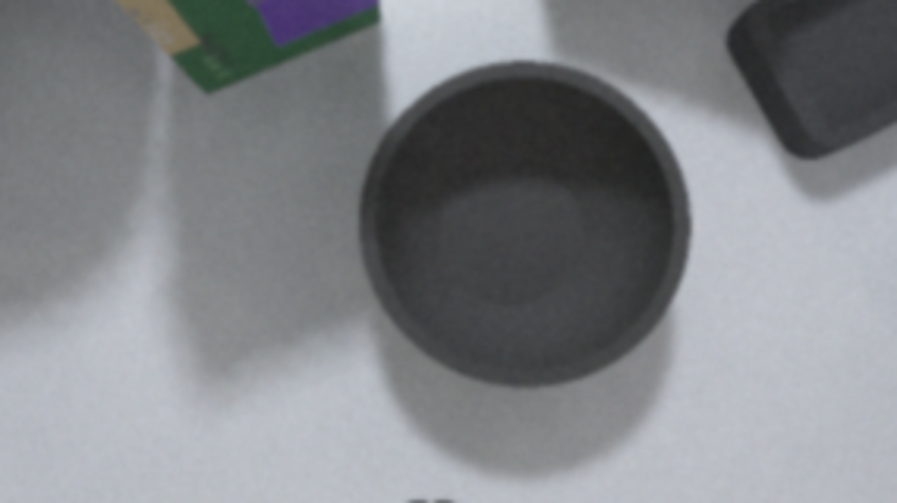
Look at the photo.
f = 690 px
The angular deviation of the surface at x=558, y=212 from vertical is 89°.
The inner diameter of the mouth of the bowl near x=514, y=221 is 2.8 inches.
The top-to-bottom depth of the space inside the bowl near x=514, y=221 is 0.9 inches.
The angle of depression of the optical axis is 83°.
